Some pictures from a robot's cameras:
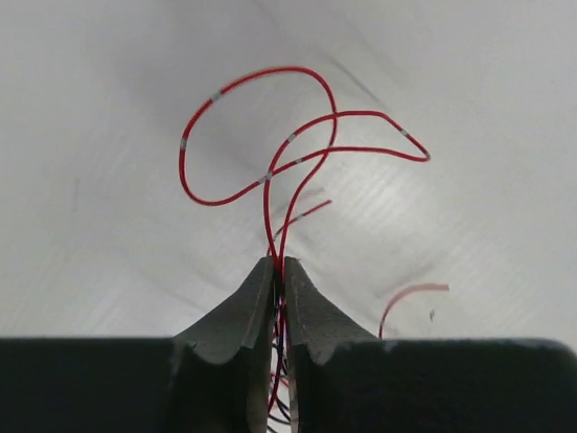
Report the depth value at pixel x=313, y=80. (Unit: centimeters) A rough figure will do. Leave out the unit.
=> 16
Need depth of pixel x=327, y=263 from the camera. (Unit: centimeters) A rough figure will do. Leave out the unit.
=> 20
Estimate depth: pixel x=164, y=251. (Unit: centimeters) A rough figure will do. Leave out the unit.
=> 19
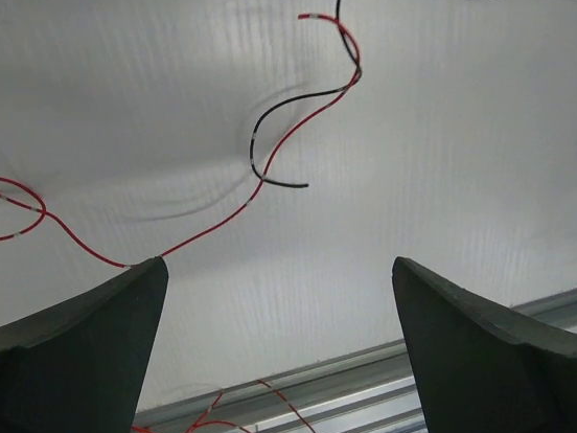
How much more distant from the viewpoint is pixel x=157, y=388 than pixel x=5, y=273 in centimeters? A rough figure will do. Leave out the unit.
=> 6
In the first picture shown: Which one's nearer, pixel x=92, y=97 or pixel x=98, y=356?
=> pixel x=98, y=356
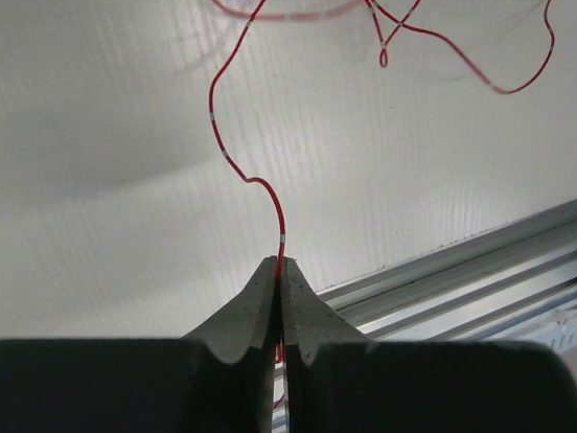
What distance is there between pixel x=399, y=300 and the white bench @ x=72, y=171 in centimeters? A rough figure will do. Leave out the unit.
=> 22
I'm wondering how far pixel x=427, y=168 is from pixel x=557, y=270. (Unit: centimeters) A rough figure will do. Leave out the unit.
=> 17
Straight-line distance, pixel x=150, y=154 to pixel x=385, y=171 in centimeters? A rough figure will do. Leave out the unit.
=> 13
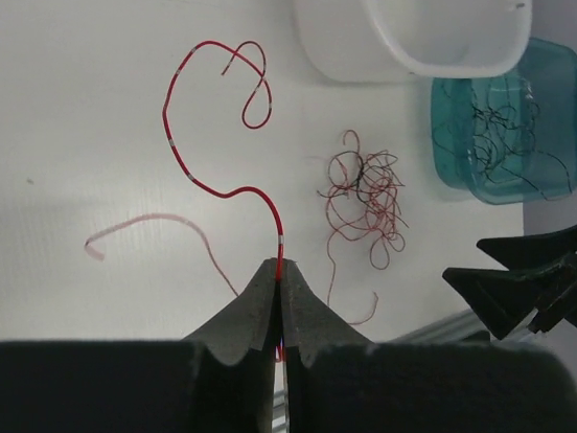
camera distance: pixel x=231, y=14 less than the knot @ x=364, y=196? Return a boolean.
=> True
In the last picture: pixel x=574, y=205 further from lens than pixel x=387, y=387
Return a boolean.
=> True
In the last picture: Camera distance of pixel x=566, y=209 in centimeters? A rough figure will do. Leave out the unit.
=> 82
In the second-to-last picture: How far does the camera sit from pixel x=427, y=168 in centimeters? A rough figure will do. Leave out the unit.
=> 24
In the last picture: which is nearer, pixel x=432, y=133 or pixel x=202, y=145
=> pixel x=202, y=145
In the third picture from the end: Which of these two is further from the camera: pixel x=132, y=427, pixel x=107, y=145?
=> pixel x=132, y=427
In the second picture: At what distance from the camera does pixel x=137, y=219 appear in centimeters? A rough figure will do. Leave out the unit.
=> 20
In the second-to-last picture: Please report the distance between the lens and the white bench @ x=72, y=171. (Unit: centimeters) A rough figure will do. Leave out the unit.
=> 18
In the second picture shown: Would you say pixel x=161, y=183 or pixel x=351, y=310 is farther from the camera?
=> pixel x=351, y=310
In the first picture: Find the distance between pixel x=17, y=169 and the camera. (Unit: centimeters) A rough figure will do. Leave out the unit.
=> 17
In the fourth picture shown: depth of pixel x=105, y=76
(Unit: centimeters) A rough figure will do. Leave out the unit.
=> 38
